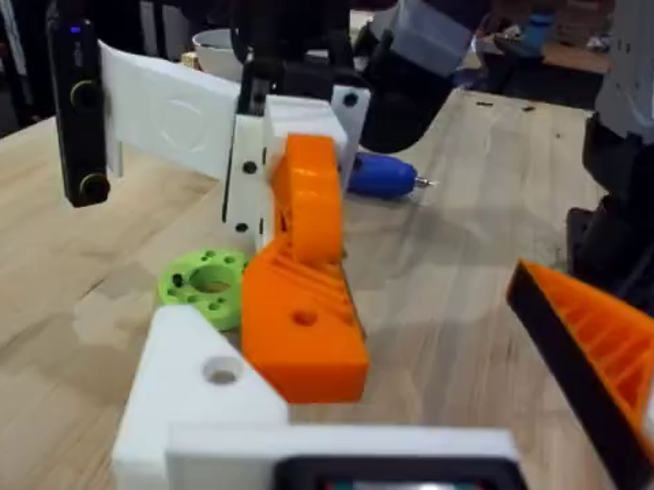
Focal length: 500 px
Input: quick q: pixel 529,57 farther from cam than pixel 247,45? Return a boolean.
Output: true
Input: Can you tell how far pixel 68,264 is from the camera? Use mm. No need to be exact. Write numbers in words.
Output: four hundred thirty-three millimetres
Input: If you measured from the camera, would pixel 563,38 or pixel 346,317 be closer?
Output: pixel 346,317
Input: Camera distance of pixel 485,282? Use mm. No need to be exact. Write numbers in words.
Output: four hundred sixty-eight millimetres
Input: Measure pixel 68,264 to pixel 529,57, straight line. Use mm. No need to be exact. Write numbers in words.
Output: one thousand four hundred sixty-seven millimetres
Input: Camera distance of pixel 115,181? Use mm. No need to be exact. Write numbers in words.
Output: five hundred sixty-one millimetres
